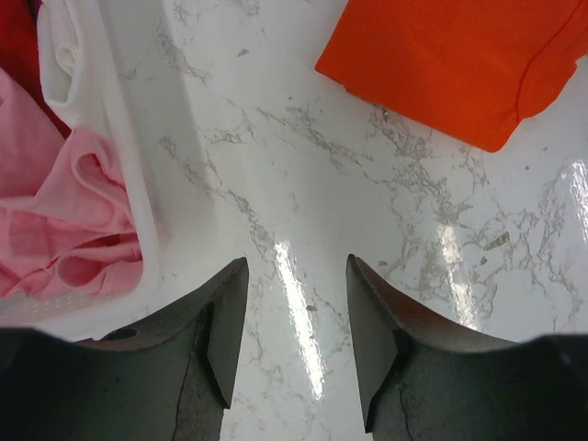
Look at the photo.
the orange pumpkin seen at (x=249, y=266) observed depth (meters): No orange pumpkin visible.
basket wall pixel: (x=130, y=154)
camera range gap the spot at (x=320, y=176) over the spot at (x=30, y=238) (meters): 0.083
